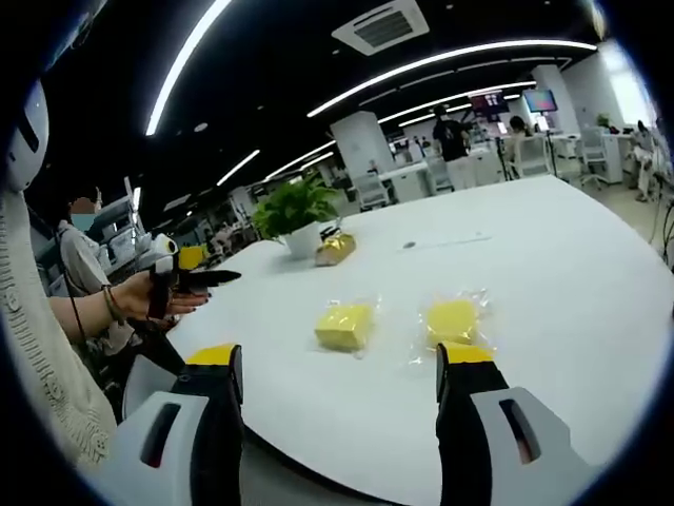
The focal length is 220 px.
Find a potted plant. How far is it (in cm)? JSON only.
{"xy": [293, 210], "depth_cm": 79.5}
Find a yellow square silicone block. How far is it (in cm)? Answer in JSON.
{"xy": [342, 329], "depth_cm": 34.4}
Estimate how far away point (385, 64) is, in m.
2.85
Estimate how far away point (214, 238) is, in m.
5.05
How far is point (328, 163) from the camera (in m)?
5.29
